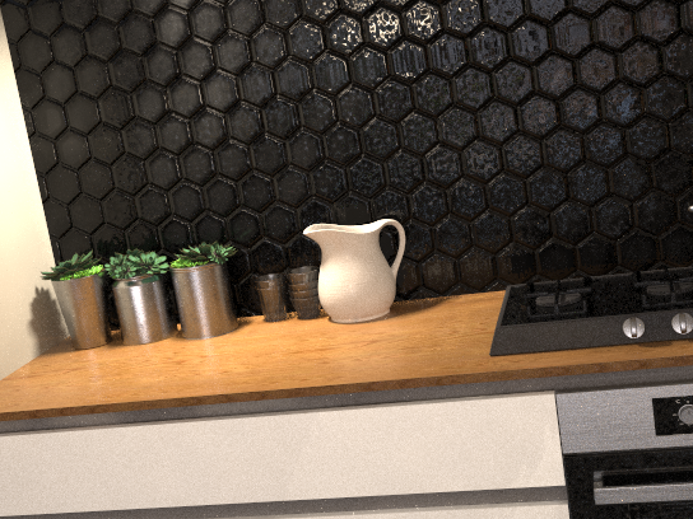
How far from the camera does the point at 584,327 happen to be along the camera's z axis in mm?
2025

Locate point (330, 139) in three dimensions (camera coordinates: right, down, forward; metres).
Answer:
(-0.04, -0.27, 2.55)

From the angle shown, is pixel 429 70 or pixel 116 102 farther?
pixel 116 102

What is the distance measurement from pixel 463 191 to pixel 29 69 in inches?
41.8

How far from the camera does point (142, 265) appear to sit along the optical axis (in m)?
2.59

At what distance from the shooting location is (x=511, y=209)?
2501 mm

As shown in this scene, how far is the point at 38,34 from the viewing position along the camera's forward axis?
2.63 metres

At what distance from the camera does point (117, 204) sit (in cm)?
269

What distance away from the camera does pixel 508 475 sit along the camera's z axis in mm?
2006

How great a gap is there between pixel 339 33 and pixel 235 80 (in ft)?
0.86

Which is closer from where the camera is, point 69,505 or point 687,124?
point 69,505

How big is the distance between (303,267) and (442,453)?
72 cm

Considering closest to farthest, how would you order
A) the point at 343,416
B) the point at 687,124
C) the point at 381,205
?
the point at 343,416, the point at 687,124, the point at 381,205

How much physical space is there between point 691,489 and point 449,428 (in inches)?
16.4

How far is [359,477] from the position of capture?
6.78 feet

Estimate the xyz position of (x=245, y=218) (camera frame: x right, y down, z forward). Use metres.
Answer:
(-0.24, -0.10, 2.63)

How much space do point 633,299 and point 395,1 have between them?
83 cm

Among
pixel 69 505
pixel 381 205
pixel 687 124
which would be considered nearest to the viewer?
pixel 69 505

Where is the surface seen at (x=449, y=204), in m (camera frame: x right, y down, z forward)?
(0.23, -0.12, 2.53)

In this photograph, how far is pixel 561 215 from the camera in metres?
2.48

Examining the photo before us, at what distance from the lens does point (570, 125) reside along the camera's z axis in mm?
2440

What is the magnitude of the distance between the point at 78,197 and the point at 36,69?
0.32 m

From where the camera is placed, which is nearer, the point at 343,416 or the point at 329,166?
the point at 343,416
